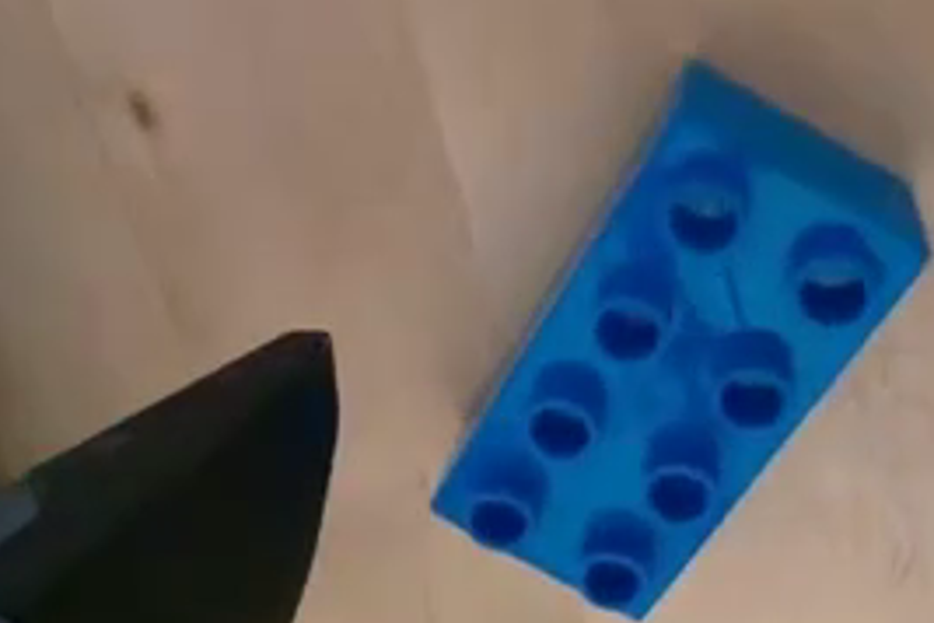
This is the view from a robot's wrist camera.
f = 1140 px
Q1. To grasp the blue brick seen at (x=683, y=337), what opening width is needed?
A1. The blue brick seen at (x=683, y=337): about 3 cm.

